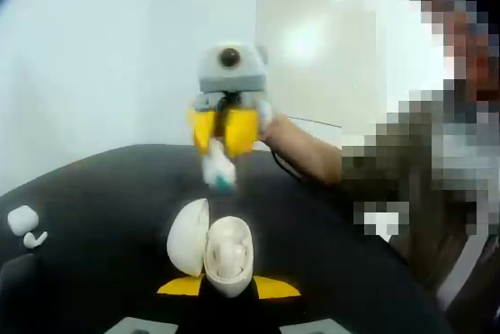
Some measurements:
To place the black worktop located at (x=97, y=239) at the open charging case located at (x=227, y=256), which direction across the image would it travel, left or right? right
is the open charging case located at (x=227, y=256) narrow enough for a gripper opening of 0.8in? Answer yes or no. no
The open charging case located at (x=227, y=256) stays put; to reach it, must the black worktop located at (x=97, y=239) move farther from the camera or closer to it? closer
